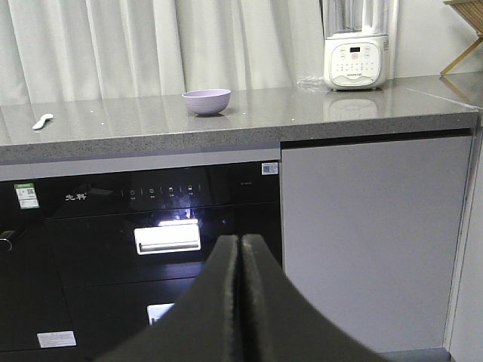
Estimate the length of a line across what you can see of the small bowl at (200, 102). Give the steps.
Actual size: about 11.3 cm
Opposite edges: (185, 102), (228, 102)
Size in the image = 228 - 185 = 43 px
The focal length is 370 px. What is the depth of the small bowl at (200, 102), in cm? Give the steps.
Distance from the camera = focal length * actual size / size in the image = 370 * 11.3 / 43 = 97.2 cm
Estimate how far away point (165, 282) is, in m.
1.01
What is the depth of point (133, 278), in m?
1.00
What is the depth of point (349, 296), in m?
1.05
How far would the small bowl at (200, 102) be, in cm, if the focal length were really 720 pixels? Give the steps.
Distance from the camera = focal length * actual size / size in the image = 720 * 11.3 / 43 = 189.2 cm
